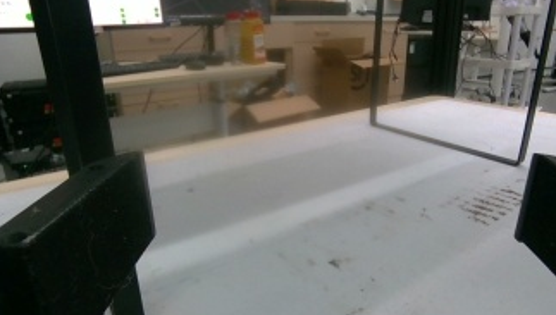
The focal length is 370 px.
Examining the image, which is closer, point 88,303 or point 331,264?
point 88,303

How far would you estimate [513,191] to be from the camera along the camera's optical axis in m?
0.306

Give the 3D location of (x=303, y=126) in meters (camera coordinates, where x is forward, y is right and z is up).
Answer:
(0.516, 0.037, 0.043)

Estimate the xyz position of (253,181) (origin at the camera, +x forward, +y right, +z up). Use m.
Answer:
(0.346, -0.021, -0.022)

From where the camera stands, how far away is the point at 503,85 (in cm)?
228.9

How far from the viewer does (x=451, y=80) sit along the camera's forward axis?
2.337 ft

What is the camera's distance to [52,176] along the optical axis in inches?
14.79

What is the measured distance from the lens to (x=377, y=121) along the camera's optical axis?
53.3 centimetres

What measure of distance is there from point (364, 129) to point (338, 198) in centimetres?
20.7

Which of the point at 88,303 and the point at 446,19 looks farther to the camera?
the point at 446,19

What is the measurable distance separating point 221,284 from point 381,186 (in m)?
0.173

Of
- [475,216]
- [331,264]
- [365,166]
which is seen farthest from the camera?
[365,166]

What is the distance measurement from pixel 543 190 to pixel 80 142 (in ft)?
0.481

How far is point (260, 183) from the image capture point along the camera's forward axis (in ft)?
1.126

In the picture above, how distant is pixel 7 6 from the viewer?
1307mm

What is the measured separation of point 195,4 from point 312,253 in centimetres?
98.0

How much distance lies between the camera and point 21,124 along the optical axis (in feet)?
5.725

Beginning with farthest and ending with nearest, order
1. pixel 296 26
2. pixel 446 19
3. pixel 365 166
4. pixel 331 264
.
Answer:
pixel 296 26
pixel 446 19
pixel 365 166
pixel 331 264

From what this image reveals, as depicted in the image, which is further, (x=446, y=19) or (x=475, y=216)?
(x=446, y=19)

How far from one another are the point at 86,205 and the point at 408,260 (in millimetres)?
201

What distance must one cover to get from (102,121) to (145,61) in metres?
1.135

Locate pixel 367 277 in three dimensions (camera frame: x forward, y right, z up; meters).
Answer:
(0.212, 0.051, -0.069)

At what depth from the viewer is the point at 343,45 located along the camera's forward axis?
3.176 feet
